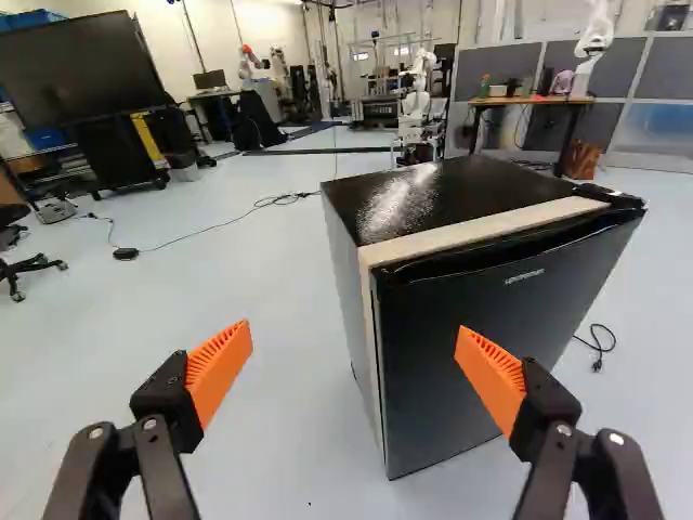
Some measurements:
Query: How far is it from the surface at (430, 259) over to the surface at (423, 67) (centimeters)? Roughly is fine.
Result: About 233cm
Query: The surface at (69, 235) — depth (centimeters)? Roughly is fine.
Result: About 239cm
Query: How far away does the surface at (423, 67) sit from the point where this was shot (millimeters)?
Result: About 1995mm
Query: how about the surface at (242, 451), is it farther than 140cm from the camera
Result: No
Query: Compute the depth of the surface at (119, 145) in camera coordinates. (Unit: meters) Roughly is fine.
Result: About 2.83m
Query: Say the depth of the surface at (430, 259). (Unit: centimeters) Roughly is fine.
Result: About 35cm
